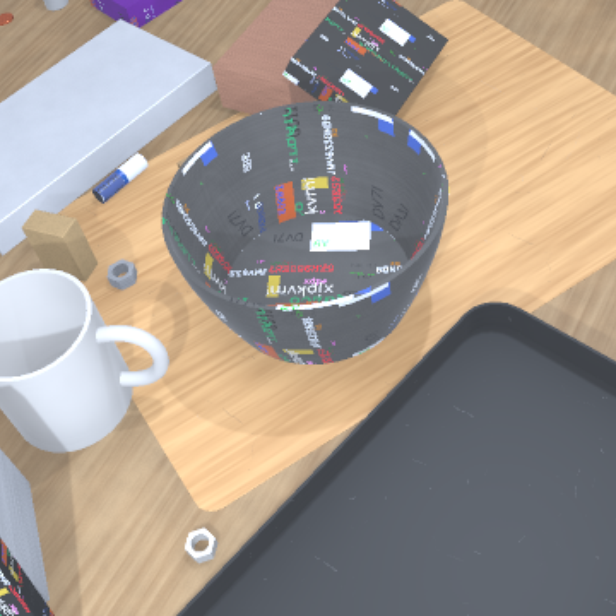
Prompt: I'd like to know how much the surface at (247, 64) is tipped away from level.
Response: 0°

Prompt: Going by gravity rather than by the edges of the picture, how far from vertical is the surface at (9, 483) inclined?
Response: 0°

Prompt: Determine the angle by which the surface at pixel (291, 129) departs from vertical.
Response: 10°

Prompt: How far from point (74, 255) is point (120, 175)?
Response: 100 millimetres

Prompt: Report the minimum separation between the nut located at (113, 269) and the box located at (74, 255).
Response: 17 millimetres

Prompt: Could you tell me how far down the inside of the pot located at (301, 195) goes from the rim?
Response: 84 millimetres

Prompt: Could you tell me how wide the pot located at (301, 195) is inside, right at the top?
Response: 172 millimetres

